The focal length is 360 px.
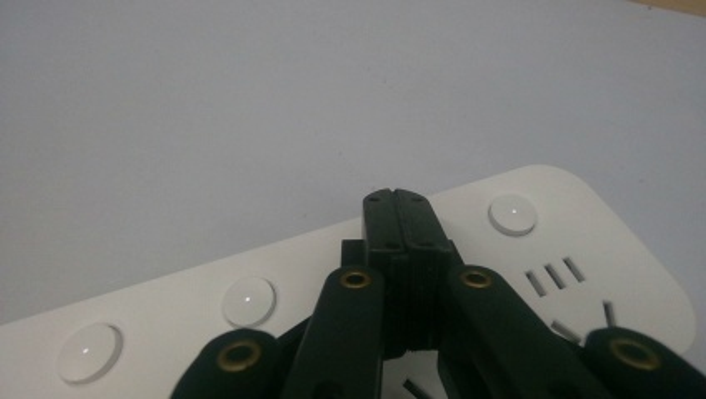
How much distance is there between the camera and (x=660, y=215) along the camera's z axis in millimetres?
155

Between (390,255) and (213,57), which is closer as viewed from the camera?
(390,255)

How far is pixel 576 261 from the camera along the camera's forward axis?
0.361 feet

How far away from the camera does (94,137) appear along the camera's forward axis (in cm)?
19.5

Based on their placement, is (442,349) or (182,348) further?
(182,348)

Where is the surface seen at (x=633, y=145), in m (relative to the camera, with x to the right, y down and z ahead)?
(0.141, -0.027, 0.180)

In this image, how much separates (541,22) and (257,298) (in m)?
0.264

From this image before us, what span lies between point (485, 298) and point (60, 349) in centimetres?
11.2

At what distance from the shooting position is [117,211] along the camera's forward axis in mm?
165

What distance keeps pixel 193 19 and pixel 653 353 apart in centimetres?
31.2

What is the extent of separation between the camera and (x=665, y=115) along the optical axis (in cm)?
19.2

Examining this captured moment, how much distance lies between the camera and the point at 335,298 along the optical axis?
67mm

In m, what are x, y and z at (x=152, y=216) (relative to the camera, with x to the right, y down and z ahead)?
(-0.090, 0.008, 0.163)

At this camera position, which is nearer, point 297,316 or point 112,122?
point 297,316

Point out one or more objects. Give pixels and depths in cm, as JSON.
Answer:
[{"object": "strip", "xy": [169, 325], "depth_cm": 10.3}]

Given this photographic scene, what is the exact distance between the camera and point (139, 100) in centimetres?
21.3

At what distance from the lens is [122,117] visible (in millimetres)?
204

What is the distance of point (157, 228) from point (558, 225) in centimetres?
15.9
